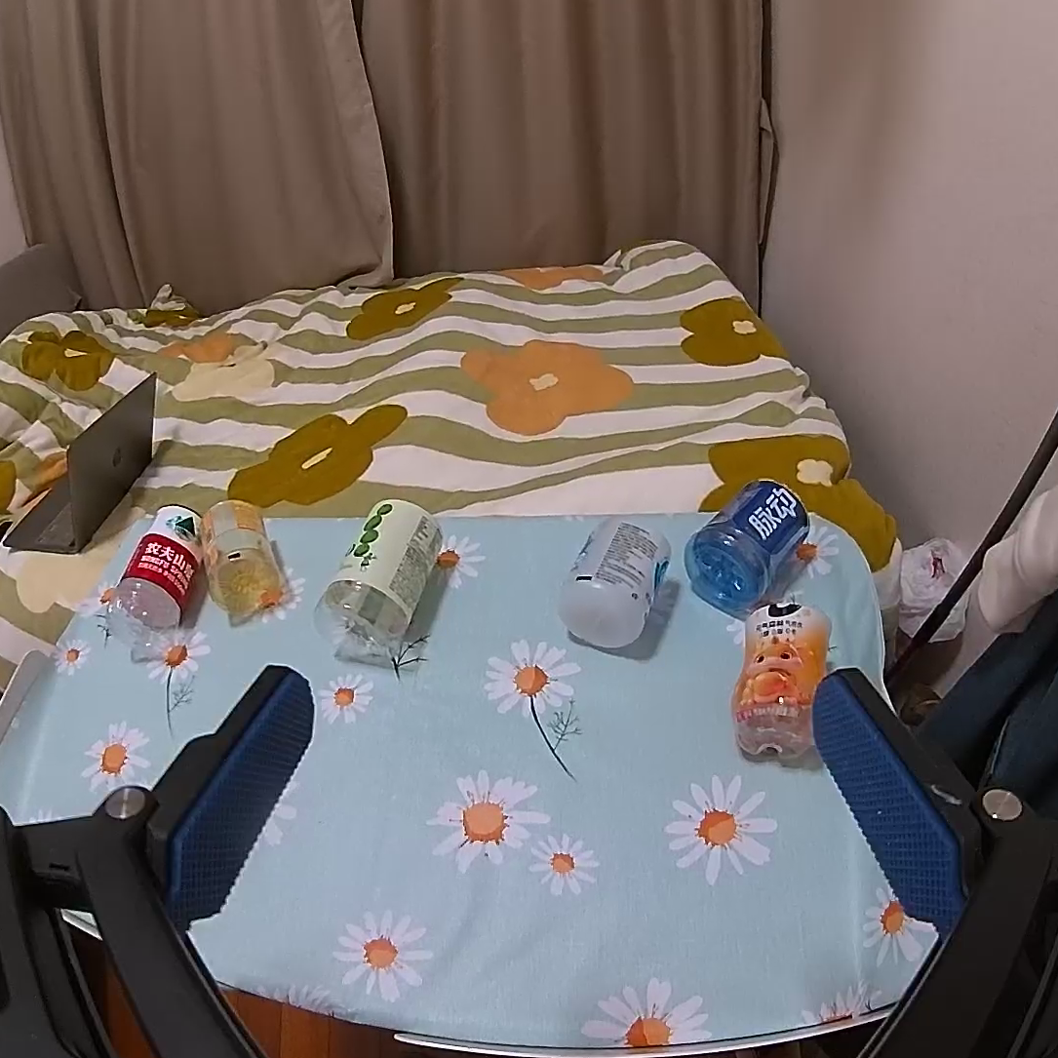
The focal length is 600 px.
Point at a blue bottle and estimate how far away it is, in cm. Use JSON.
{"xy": [737, 555], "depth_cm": 38.9}
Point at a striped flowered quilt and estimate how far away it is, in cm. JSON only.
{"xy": [629, 383], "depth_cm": 100.3}
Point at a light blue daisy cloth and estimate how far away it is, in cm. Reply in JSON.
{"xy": [526, 837], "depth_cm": 30.5}
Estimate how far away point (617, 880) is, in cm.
28.2
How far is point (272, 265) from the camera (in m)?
1.453
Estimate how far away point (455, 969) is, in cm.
24.2
